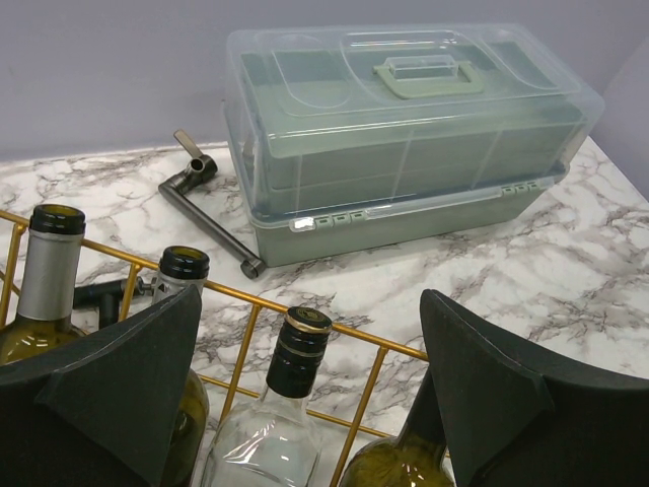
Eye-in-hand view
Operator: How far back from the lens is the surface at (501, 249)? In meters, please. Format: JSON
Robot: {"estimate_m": 0.578}
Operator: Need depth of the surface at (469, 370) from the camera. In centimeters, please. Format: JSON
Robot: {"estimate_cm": 10.0}
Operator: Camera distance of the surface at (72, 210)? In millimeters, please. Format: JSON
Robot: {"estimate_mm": 247}
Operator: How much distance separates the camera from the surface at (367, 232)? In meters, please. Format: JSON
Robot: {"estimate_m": 0.493}
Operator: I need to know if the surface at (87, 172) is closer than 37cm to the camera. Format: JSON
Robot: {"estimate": false}
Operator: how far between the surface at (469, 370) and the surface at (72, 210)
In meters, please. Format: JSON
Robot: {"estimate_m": 0.251}
